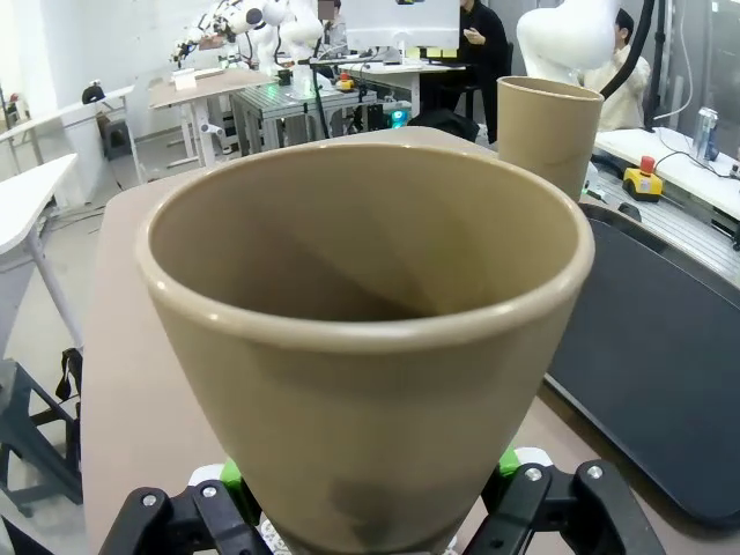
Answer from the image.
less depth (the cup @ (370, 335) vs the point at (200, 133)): cup @ (370, 335)
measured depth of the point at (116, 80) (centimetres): 366.0
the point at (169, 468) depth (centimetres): 20.6
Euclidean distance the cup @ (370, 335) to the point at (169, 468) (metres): 0.220
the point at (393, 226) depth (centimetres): 11.6
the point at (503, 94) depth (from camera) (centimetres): 28.4
